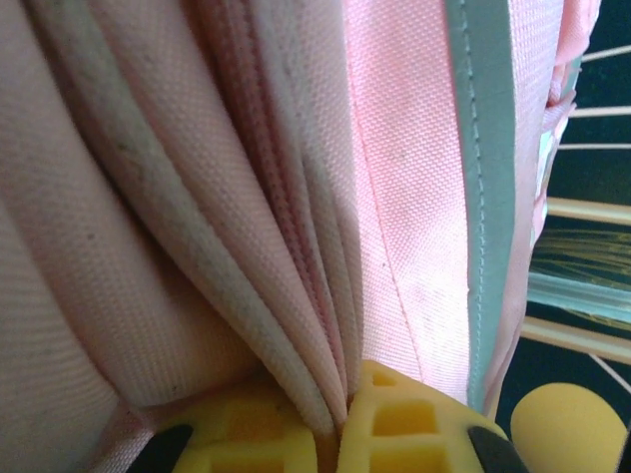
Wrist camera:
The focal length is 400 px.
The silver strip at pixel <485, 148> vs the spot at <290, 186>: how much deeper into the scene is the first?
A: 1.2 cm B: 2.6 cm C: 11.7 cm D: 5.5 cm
B: 2.6 cm
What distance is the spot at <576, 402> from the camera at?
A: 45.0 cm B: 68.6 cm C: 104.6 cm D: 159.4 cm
B: 68.6 cm
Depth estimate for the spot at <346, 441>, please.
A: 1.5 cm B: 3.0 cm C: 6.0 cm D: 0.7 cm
C: 6.0 cm
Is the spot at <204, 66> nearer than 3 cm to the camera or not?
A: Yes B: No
B: No
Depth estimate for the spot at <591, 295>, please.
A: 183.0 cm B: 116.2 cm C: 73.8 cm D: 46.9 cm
C: 73.8 cm
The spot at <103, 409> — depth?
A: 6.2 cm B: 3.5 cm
A: 6.2 cm
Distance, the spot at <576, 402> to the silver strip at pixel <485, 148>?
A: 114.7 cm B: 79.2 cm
B: 79.2 cm
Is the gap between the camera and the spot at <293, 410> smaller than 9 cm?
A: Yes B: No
A: Yes
